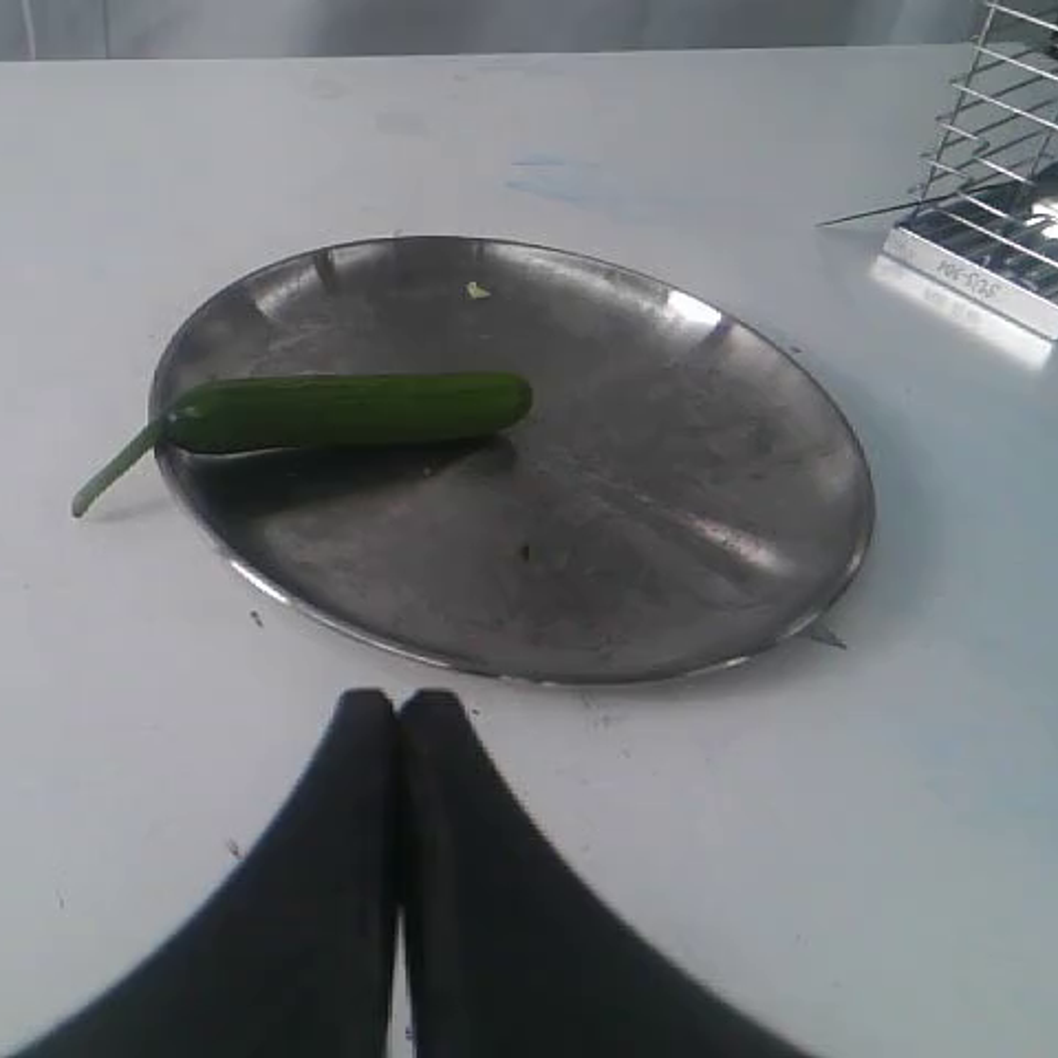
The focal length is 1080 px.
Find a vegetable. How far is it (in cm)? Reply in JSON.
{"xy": [344, 413], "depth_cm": 34.9}
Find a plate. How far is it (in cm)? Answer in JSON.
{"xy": [653, 552], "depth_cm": 34.2}
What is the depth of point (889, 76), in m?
0.849
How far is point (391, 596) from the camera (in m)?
0.316
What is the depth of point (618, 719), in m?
0.292
